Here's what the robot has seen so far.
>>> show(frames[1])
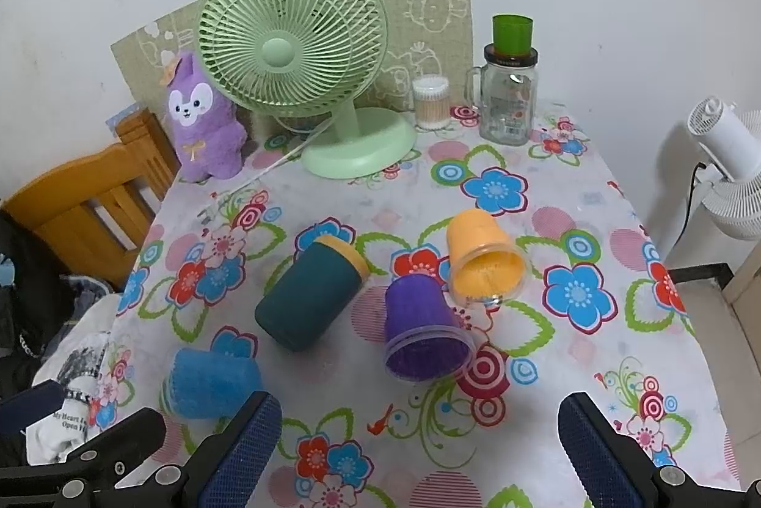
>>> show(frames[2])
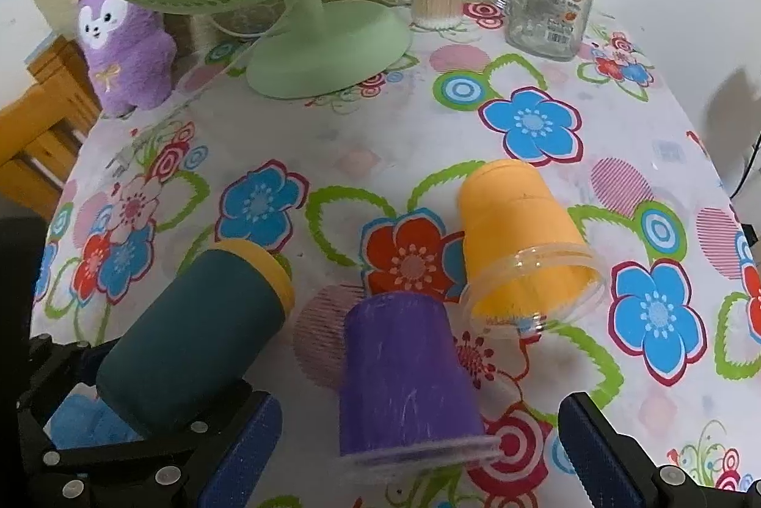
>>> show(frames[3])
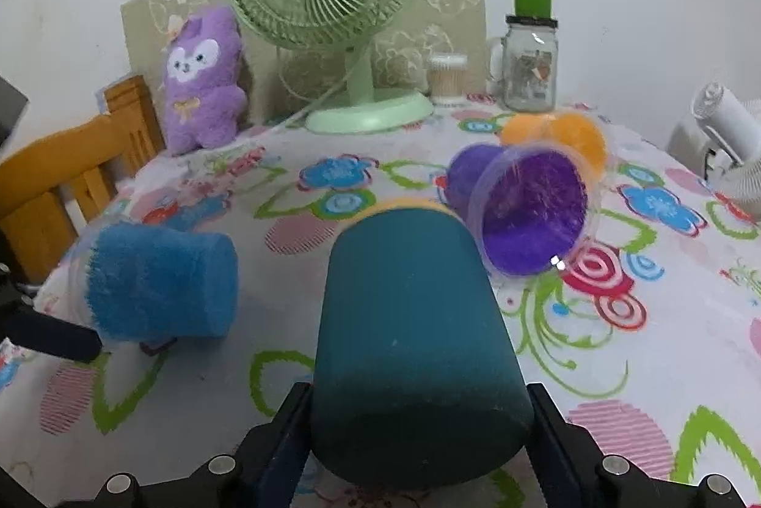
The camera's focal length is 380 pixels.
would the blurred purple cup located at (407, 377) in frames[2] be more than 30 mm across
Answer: Yes
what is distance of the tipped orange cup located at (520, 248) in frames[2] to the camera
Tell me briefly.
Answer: It's 157 mm away.
